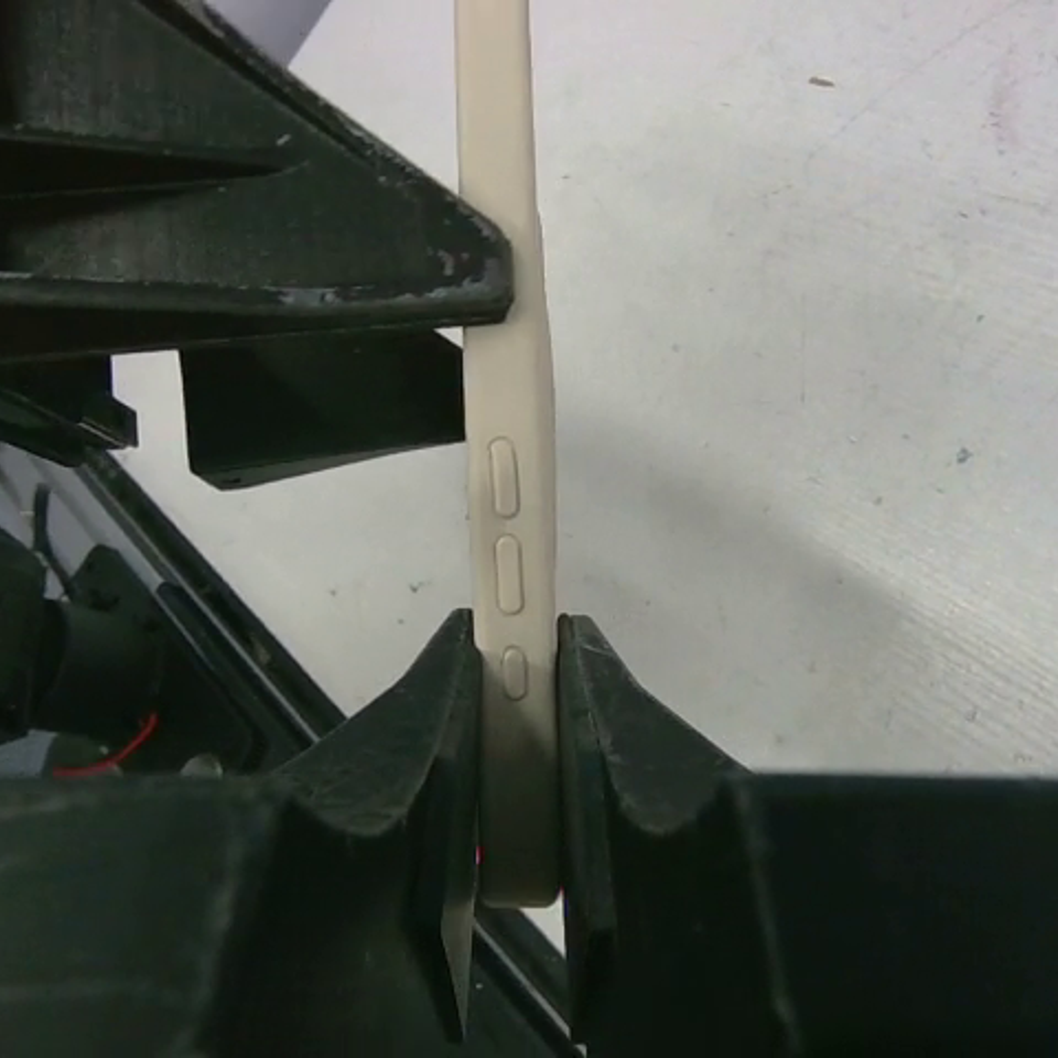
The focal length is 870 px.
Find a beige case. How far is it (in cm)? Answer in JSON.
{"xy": [510, 417], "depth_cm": 13.1}
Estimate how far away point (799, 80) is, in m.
0.373
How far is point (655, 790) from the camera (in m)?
0.075
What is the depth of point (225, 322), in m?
0.120
